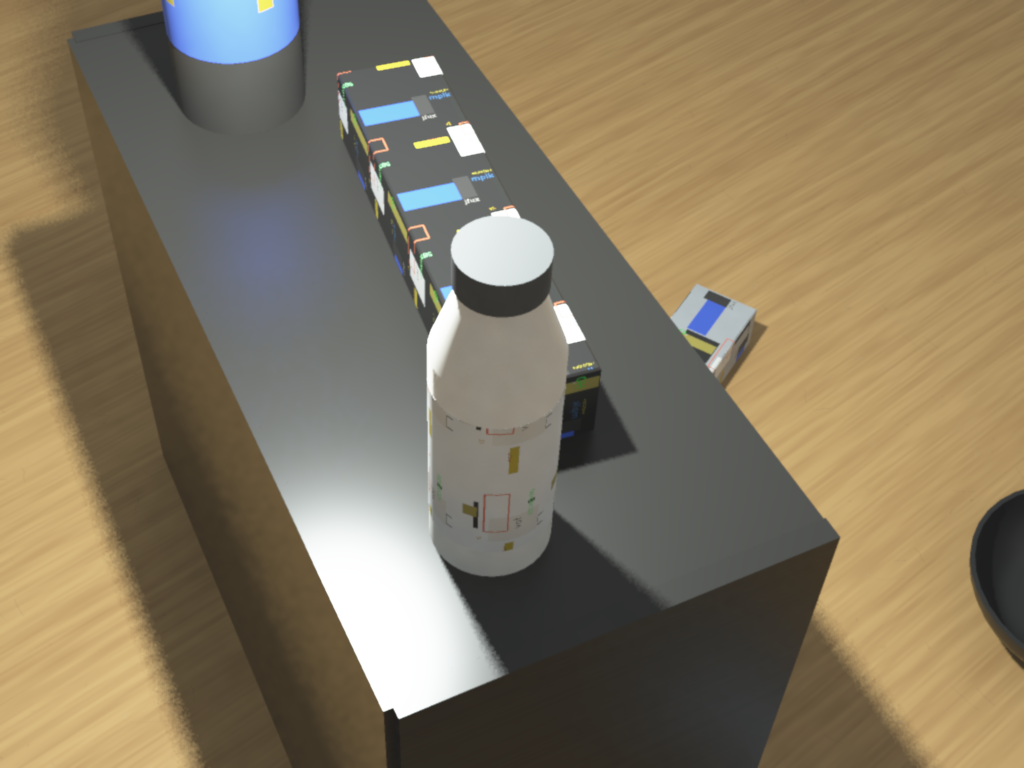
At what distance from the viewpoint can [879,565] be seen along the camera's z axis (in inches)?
36.02

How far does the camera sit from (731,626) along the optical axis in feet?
1.75

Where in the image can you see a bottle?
[495,399]

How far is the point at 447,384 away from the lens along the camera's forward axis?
438 millimetres

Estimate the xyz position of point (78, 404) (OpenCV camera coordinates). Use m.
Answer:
(-0.297, 0.014, 0.979)

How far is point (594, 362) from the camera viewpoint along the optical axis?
52.5 centimetres

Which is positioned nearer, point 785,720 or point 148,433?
point 785,720

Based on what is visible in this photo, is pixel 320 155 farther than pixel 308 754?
No

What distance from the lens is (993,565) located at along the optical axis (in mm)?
900

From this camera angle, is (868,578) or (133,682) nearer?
(133,682)

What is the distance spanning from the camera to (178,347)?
0.68 m

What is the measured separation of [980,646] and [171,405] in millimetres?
507

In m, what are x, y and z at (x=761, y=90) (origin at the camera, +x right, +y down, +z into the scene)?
(0.218, -0.256, 1.245)

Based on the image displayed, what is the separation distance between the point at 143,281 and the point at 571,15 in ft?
2.27

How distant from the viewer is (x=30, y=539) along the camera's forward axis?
2.964 feet

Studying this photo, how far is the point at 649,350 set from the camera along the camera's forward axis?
1.904ft

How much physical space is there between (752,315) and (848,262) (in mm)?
136

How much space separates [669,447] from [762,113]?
0.74 m
